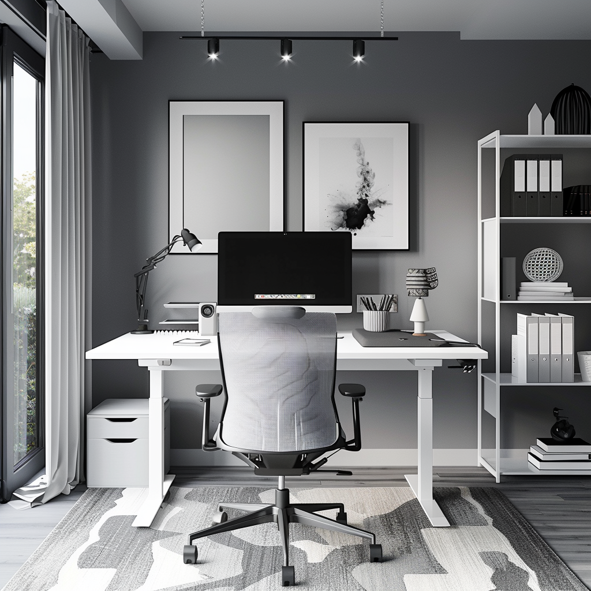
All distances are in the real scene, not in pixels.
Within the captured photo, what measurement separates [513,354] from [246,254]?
65.8 inches

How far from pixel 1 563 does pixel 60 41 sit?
2.43m

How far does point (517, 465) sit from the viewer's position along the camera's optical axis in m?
3.17

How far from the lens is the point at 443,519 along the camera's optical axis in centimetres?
250

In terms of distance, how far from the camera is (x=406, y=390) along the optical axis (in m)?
3.31

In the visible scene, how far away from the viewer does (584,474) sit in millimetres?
2994

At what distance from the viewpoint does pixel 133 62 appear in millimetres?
3229

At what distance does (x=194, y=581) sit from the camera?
202cm

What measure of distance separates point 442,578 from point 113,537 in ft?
4.57

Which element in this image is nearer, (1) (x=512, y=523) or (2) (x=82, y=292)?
(1) (x=512, y=523)

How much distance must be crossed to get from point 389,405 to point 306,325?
159 cm

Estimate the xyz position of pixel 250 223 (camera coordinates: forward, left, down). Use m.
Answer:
(3.22, 0.27, -0.43)

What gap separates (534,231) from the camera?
3.27 m

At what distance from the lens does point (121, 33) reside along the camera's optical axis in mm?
2859

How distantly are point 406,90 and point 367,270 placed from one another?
111 cm

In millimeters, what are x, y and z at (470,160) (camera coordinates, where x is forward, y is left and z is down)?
(3270, -1065, -822)

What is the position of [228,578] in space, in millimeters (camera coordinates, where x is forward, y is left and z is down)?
(2039, 254, 1077)

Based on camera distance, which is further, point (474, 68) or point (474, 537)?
point (474, 68)

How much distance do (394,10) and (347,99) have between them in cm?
53

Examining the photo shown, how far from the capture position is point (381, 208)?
3.24 m

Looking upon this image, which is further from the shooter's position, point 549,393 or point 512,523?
point 549,393
